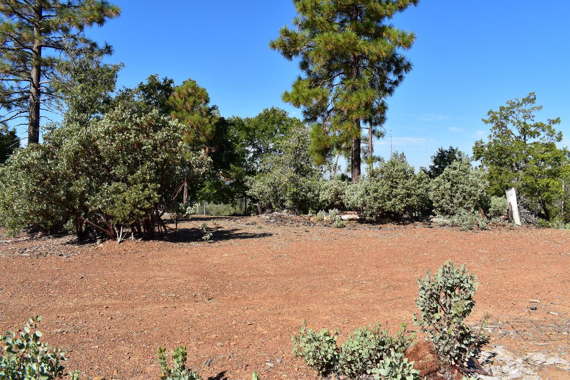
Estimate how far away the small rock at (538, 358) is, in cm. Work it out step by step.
Opposite edges: (527, 355), (547, 360)
Physical size ≈ 16.6 cm
Size in the image = √((547 − 527)² + (360 − 355)²) = 21 px
Focal length ≈ 360 px
Distance = focal length × physical size / size in the image = 360 × 16.6 / 21 = 284.6 cm
